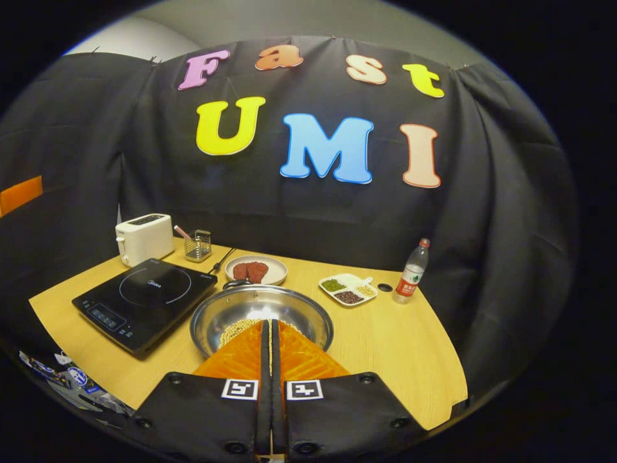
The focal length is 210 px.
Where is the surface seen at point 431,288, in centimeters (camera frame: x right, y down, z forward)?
(60.1, 29.3, 82.6)

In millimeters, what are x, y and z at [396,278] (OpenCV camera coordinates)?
(359, 208, 759)

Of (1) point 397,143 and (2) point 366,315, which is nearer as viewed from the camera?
(2) point 366,315

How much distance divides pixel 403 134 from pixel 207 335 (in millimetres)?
979

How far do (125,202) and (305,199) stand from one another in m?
0.978

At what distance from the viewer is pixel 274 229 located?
863mm

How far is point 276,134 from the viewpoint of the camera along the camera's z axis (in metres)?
0.752

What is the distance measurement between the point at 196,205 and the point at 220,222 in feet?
0.491

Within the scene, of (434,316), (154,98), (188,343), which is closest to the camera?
(188,343)

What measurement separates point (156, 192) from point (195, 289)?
0.732 m

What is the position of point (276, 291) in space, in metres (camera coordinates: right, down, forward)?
(-0.071, 0.160, 0.460)

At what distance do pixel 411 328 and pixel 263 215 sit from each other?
2.375 ft

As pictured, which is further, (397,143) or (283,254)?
(283,254)

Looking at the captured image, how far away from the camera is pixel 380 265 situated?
2.791ft

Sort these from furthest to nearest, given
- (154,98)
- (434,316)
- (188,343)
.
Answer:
(154,98) → (434,316) → (188,343)

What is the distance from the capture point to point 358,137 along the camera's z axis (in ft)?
2.373

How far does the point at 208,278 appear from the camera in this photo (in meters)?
0.493

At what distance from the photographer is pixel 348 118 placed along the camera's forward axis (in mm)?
704

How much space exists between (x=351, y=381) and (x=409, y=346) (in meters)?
0.469

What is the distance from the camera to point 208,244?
2.382ft

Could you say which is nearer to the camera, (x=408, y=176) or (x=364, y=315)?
(x=364, y=315)

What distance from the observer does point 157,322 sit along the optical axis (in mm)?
283

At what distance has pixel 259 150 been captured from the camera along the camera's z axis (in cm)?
77.5
